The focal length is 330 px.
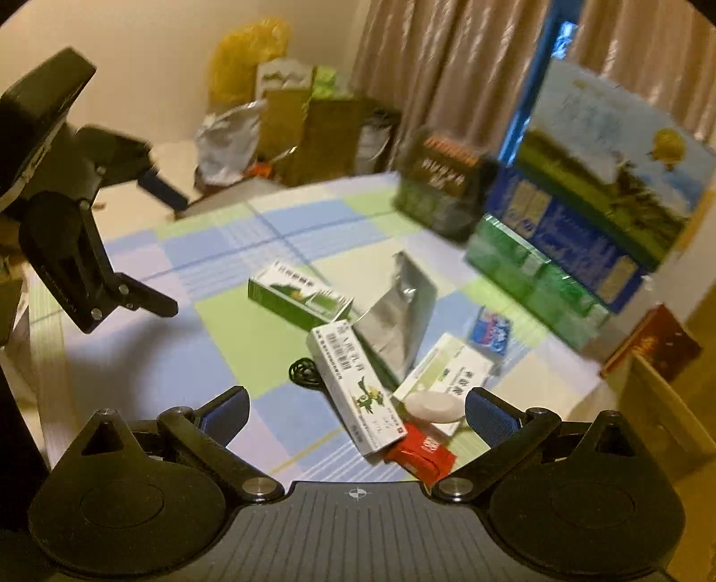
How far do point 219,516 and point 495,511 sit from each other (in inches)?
1.88

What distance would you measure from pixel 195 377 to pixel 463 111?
1603 mm

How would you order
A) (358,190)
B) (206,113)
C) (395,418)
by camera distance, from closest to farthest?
(395,418)
(358,190)
(206,113)

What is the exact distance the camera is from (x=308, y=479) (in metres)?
0.257

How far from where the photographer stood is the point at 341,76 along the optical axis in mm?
1229

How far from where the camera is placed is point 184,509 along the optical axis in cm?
4.6

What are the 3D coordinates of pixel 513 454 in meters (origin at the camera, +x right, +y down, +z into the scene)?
(0.036, 0.033, 0.066)

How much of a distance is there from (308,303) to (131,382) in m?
0.211

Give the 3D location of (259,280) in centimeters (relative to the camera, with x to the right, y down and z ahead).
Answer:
(-11.2, -3.6, 37.7)

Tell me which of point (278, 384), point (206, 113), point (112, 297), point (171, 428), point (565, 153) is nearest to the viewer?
point (171, 428)

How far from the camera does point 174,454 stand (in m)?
0.073

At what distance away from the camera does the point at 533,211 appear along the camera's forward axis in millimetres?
446

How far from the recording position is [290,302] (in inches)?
14.51

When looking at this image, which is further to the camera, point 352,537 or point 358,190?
point 358,190

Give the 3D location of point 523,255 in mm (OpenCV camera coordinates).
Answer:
(261, -87, 477)

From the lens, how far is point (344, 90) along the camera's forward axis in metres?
1.279

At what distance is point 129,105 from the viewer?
1.125 metres

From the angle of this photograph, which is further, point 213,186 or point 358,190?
point 213,186

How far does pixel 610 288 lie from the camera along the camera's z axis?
387 mm

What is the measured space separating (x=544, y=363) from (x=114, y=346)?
550 mm

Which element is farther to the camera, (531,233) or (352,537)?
(531,233)

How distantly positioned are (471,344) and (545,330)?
19.3 cm

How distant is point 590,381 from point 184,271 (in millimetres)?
608
